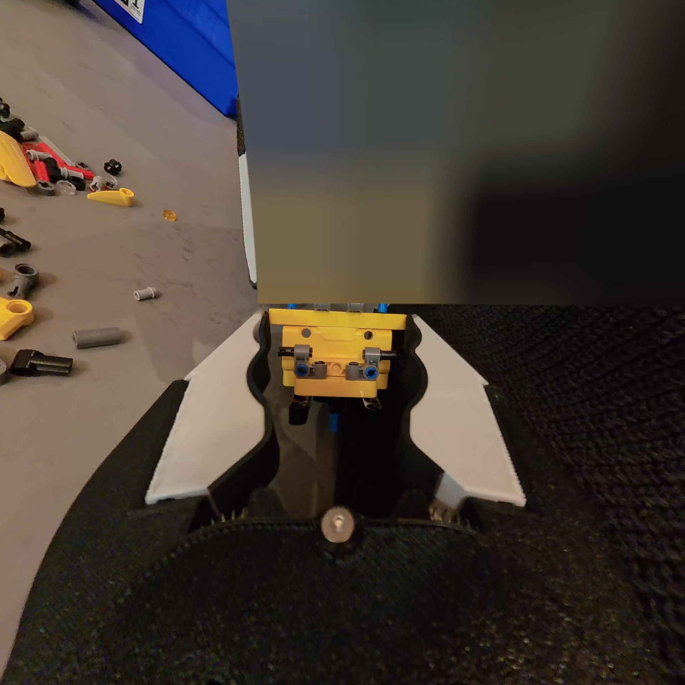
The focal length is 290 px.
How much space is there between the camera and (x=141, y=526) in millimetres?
55

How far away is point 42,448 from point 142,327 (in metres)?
0.065

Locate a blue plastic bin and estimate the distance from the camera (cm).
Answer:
(178,48), 32.6 cm

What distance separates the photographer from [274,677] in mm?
37

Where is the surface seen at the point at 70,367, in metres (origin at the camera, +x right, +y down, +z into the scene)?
(-0.108, 0.010, 0.114)

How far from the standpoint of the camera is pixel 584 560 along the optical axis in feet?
0.167

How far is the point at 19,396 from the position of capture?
10.5 centimetres

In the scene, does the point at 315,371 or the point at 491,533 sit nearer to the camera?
the point at 491,533

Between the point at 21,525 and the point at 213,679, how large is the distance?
0.324 ft

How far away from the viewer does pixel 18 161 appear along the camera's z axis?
0.148 m

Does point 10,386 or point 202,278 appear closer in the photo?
point 10,386

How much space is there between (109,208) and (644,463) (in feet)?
0.923

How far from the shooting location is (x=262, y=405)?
81mm

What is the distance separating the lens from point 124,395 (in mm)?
125

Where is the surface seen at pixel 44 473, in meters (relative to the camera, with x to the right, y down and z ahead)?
(-0.101, 0.045, 0.098)

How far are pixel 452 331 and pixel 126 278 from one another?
0.196m

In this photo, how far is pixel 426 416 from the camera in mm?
79

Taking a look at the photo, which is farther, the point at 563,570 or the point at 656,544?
the point at 656,544
